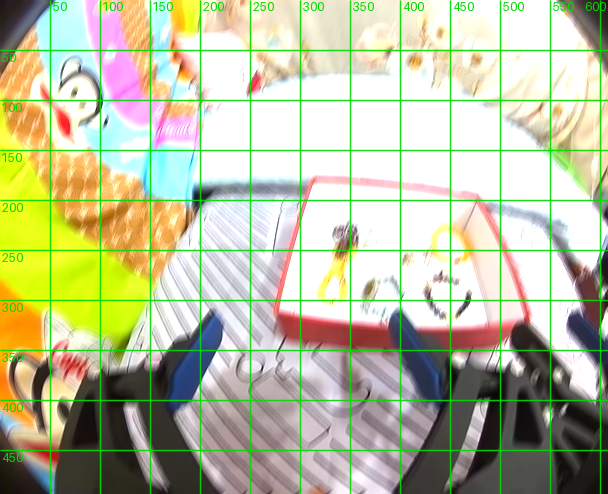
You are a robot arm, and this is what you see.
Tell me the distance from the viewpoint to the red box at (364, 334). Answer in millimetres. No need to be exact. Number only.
161
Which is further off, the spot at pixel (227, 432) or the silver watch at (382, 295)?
silver watch at (382, 295)
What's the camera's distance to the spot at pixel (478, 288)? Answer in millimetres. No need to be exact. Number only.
221
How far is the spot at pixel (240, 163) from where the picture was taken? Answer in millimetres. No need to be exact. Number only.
365
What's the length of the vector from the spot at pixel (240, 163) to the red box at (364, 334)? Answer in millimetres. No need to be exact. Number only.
326
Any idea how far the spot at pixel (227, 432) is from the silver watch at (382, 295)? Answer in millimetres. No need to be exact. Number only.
203
